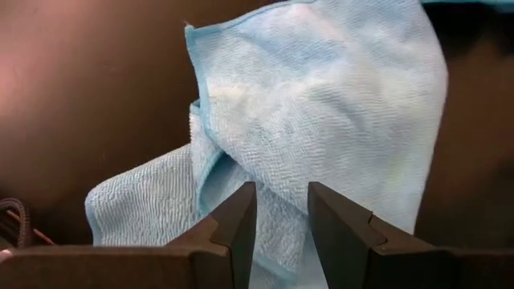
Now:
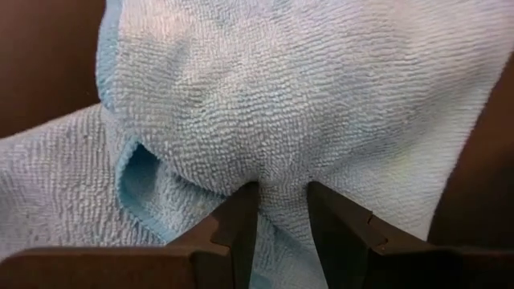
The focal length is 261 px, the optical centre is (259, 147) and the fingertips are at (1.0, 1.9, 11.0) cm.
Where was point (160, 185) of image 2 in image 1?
[224, 194]
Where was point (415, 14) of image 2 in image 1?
[380, 76]
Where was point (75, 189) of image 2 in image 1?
[167, 200]
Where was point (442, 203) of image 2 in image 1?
[421, 204]
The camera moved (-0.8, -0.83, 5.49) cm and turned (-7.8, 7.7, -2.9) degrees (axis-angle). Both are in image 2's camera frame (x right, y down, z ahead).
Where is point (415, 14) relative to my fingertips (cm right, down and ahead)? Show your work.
Same point in image 1: (380, 76)
Lens distortion: small
Without the rotation = (380, 76) rotated by (7.8, -7.7, 2.9) degrees = (348, 46)
Parallax in x = 348 - 415 = -67 px
Pixels from centre = 348 - 259 = 89 px
Depth = (focal length * move right - pixels from centre * move ahead) / parallax = (261 * (-0.8) - 89 * 5.49) / (-67) = (-208.8 - 488.61) / (-67) = -697.41 / (-67) = 10.4 cm
Right of the camera = (x - centre x) * depth / focal length = (415 - 259) * 10.4 / 261 = 6.2 cm
Down from the camera = (y - centre y) * depth / focal length = (14 - 147) * 10.4 / 261 = -5.3 cm
From the fingertips = (right, down, depth) - fingertips = (6.2, -5.3, 10.4) - (1.0, 1.9, 11.0) = (5.2, -7.2, -0.6) cm
Between the fingers? no
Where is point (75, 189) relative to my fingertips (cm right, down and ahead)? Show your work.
Same point in image 1: (167, 200)
Lens distortion: small
Without the rotation = (167, 200) rotated by (7.8, -7.7, 2.9) degrees = (126, 160)
Parallax in x = 126 - 75 = 51 px
Pixels from centre = 126 - 259 = -133 px
Depth = (focal length * move right - pixels from centre * move ahead) / parallax = (261 * (-0.8) - (-133) * 5.49) / 51 = (-208.8 - (-730.17)) / 51 = 521.37 / 51 = 10.2 cm
Right of the camera = (x - centre x) * depth / focal length = (75 - 259) * 10.2 / 261 = -7.2 cm
Down from the camera = (y - centre y) * depth / focal length = (189 - 147) * 10.2 / 261 = 1.6 cm
From the fingertips = (right, down, depth) - fingertips = (-7.2, 1.6, 10.2) - (1.0, 1.9, 11.0) = (-8.2, -0.3, -0.8) cm
Between the fingers? no
